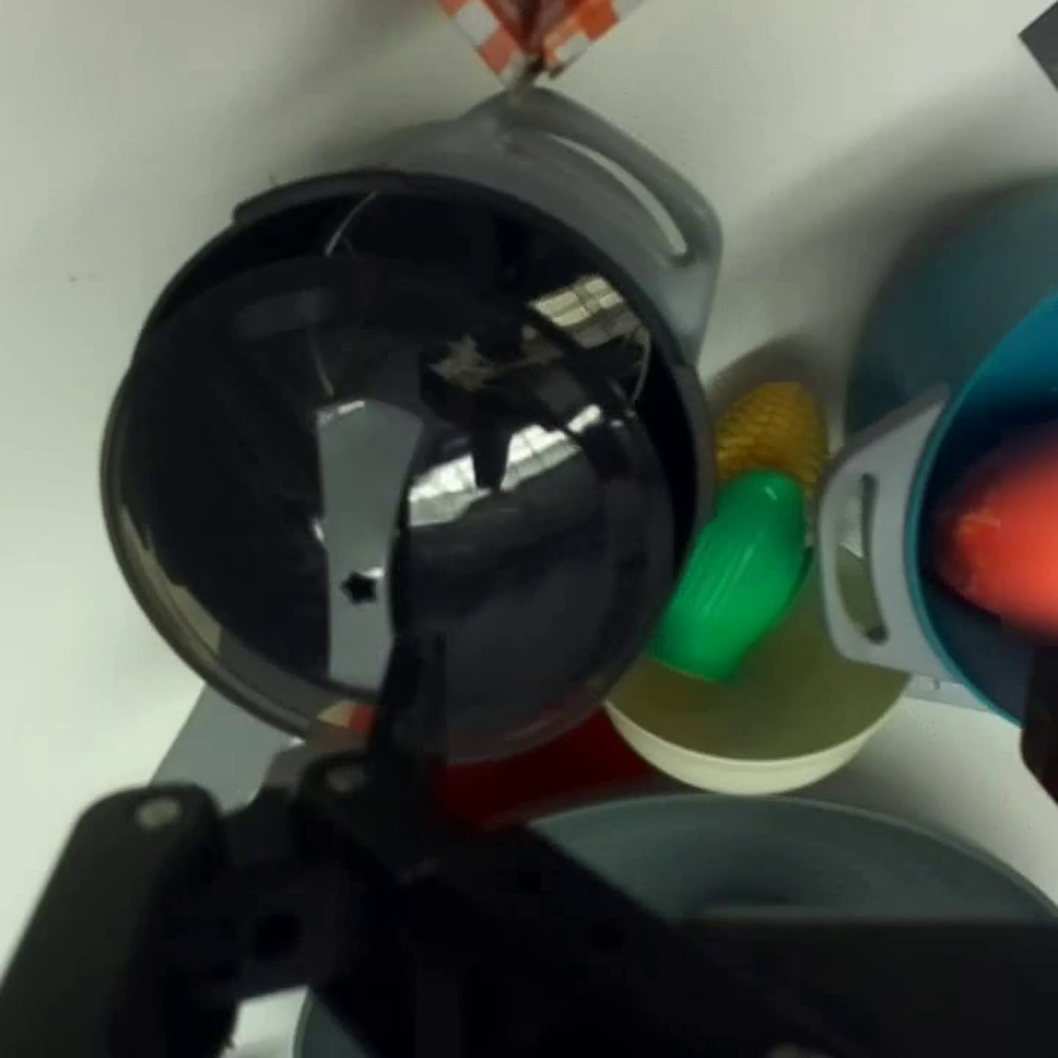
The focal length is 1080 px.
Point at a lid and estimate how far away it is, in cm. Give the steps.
Location: (382, 468)
Endpoints: (107, 458), (671, 550)
Span in pixels = sqrt((671 - 107)**2 + (550 - 458)**2) = 571 px
Actual span ~ 10.7 cm
Depth = focal length * actual span / span in pixels = 1080 * 10.7 / 571 = 20.2 cm
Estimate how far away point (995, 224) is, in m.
0.25
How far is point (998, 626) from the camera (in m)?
0.26
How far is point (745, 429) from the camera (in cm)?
26.3
